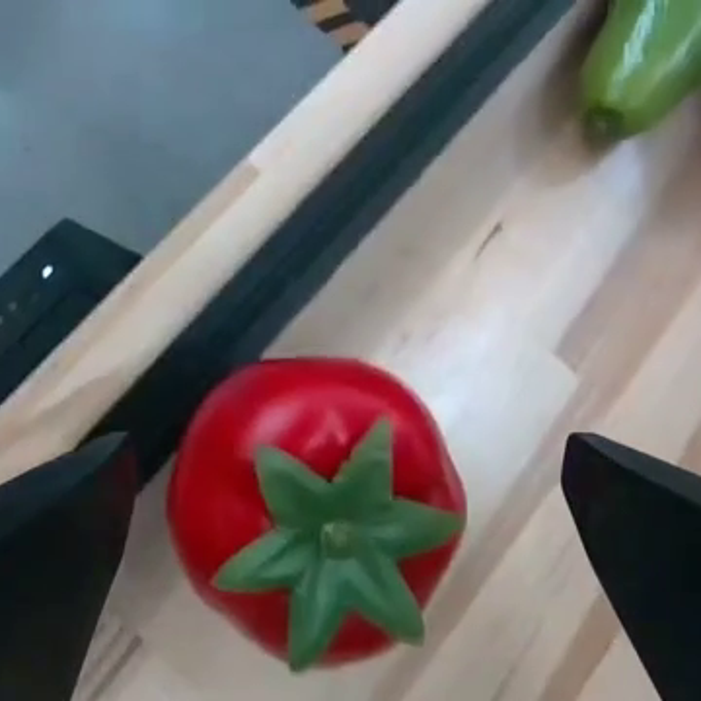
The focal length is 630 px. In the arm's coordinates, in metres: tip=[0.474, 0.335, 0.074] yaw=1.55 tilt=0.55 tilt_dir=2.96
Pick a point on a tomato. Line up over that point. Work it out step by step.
Tomato: at (316, 501)
Going straight down, the gripper lands at: (349, 466)
Offset right in the picture ≈ -0.006 m
Offset up in the picture ≈ -0.006 m
Picture right, in the arm's axes = (cos(yaw), sin(yaw)) = (cos(1.55), sin(1.55)) = (0.021, 1.000)
Picture up, in the arm's axes = (-sin(yaw), cos(yaw)) = (-1.000, 0.021)
Move = offset right · picture right + offset up · picture up = -0.006 · (0.021, 1.000) + (-0.006) · (-1.000, 0.021) = (0.006, -0.006) m
Target = tip + move = (0.474, 0.335) + (0.006, -0.006) = (0.480, 0.329) m
Distance to move = √(0.006² + (-0.006)²) = 0.008 m
Lined up already (within 0.02 m)? 0.008 < 0.02, so yes
